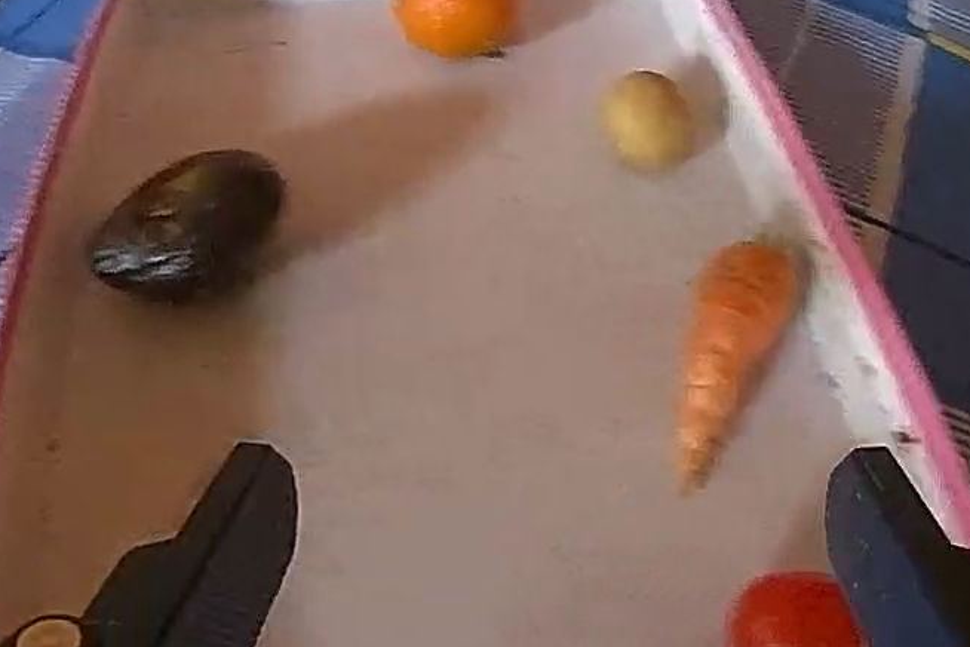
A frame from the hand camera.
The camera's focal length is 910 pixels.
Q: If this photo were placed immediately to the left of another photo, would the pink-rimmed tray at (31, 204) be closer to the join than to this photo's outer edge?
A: no
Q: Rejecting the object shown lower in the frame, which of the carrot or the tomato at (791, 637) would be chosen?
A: the carrot
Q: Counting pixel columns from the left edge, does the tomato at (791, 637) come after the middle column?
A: yes
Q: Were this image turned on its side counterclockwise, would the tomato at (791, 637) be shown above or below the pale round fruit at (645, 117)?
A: above
